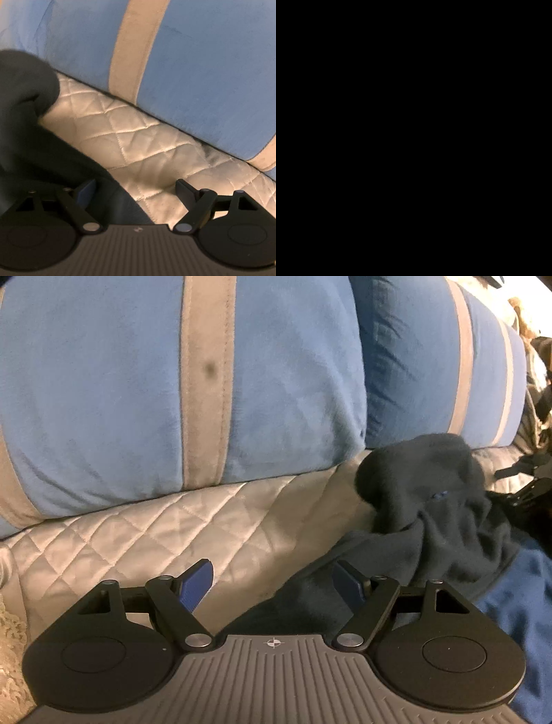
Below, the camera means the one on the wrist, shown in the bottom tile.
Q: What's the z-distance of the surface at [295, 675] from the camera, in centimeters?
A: Around 4.8 cm.
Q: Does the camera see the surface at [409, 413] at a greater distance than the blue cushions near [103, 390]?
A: Yep.
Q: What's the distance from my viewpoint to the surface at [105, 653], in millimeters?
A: Around 47 mm.
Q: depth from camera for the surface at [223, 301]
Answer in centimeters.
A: Around 19.7 cm.
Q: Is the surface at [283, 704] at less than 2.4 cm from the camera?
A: Nope.
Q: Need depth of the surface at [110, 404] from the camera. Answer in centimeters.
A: Around 19.4 cm.
